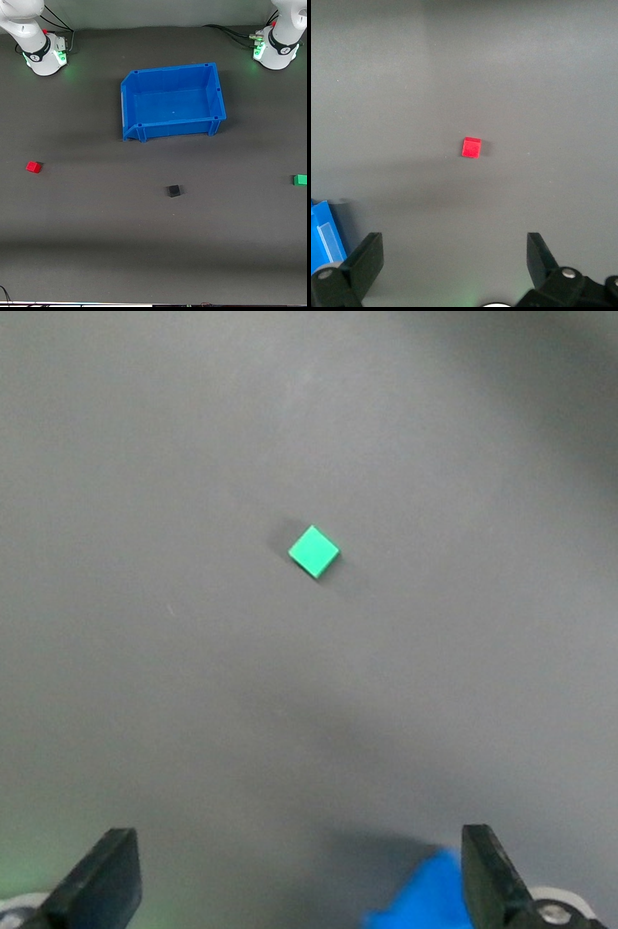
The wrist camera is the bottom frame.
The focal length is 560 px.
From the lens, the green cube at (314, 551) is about 0.558 m away.
